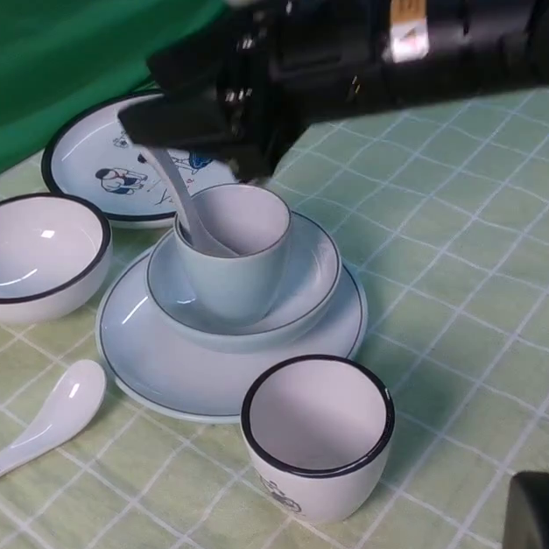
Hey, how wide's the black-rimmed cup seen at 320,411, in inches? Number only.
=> 2.9
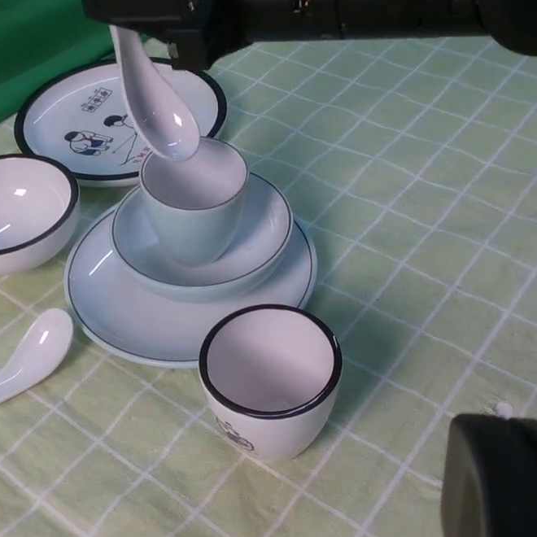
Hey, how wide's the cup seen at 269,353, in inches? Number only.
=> 3.0
